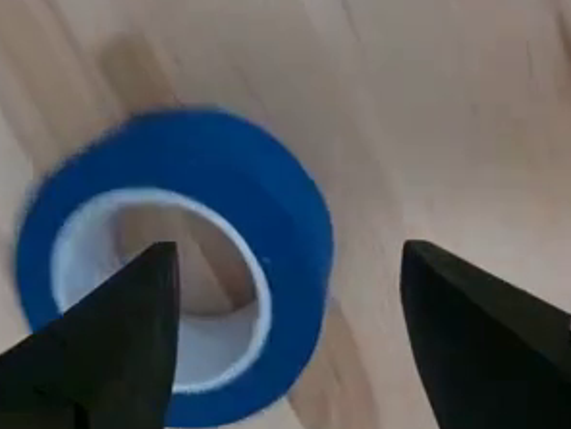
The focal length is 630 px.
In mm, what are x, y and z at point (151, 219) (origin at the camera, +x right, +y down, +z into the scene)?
(-32, 1, 149)

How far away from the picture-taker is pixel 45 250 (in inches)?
5.45

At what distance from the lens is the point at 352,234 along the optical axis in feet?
0.473

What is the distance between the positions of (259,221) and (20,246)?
5.7 cm

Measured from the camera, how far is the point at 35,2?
13.3cm

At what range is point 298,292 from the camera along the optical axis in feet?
0.441

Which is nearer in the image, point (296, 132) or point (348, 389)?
point (296, 132)

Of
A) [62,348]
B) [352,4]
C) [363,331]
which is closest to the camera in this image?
[62,348]

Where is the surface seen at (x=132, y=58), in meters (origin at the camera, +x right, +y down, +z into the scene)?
(-0.034, -0.034, 0.135)

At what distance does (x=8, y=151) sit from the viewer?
0.487ft

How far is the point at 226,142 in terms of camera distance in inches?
5.15

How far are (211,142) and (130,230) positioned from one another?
37 mm

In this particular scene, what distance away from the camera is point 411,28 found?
124mm

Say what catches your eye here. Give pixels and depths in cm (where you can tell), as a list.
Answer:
- dark blue tape roll (176, 267): 9.7 cm
- ring (296, 242)

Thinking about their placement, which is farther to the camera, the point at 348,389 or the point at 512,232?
the point at 348,389

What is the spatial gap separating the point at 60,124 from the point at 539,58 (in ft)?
0.344

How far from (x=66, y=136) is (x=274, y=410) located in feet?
0.291

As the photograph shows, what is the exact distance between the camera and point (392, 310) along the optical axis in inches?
5.93
